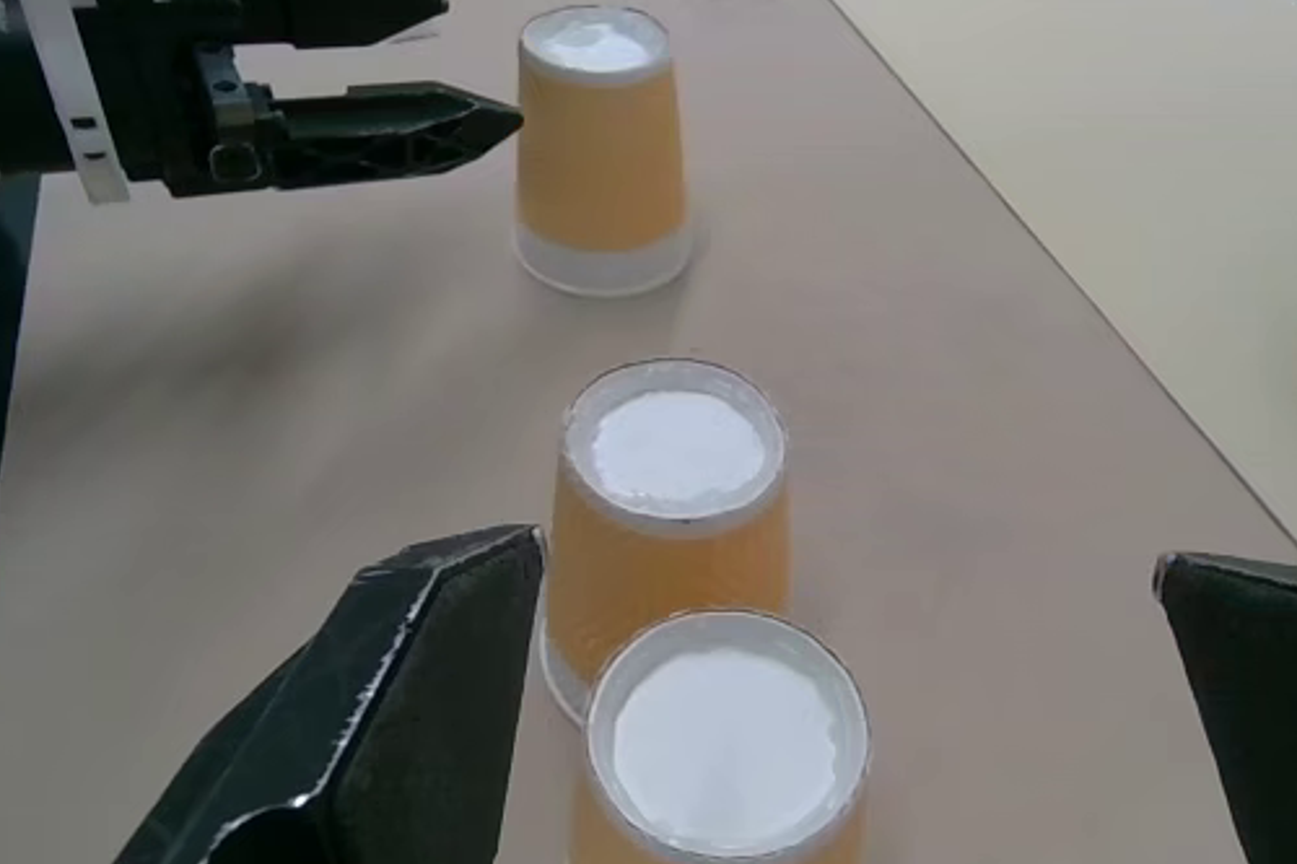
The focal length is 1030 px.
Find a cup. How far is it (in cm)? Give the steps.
Position in the image: (600, 151)
Edge pixels: (604, 9), (604, 294)
Span in pixels = 294 - 9 = 285 px
True span ≈ 10.2 cm
Depth = focal length · true span / span in pixels = 1030 · 10.2 / 285 = 36.9 cm
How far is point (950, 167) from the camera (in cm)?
50.5
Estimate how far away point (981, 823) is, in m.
0.268
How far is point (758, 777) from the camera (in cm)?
18.6
